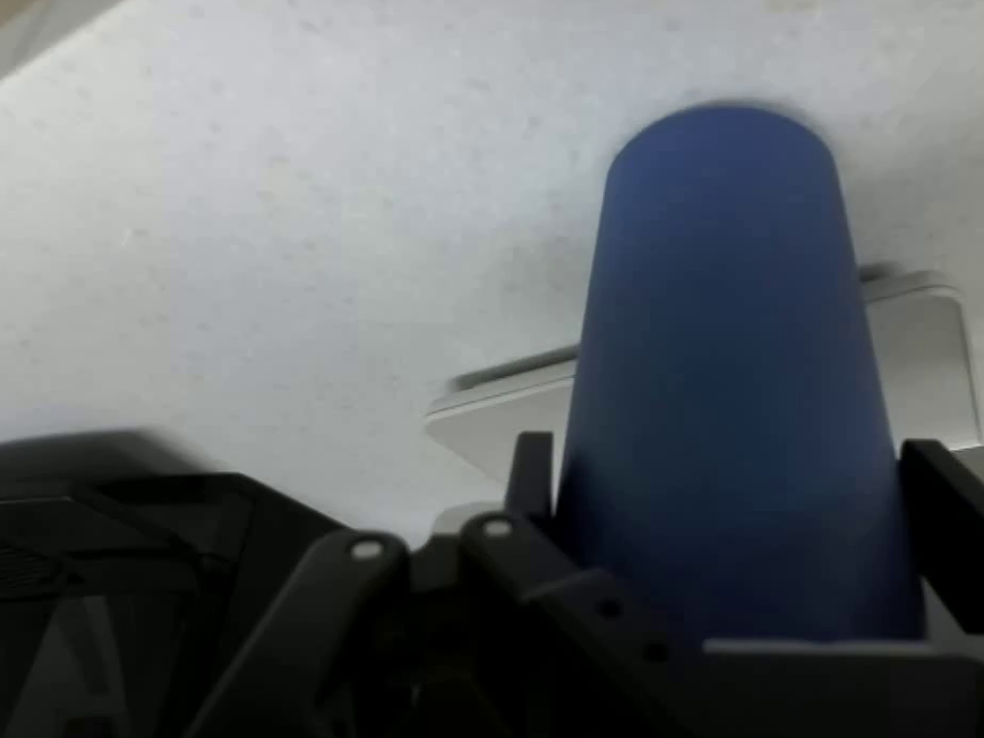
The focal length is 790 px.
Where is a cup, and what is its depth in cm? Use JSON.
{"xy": [718, 318], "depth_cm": 14.9}
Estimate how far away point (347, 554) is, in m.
0.110
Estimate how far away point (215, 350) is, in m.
0.284
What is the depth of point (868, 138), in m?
0.193
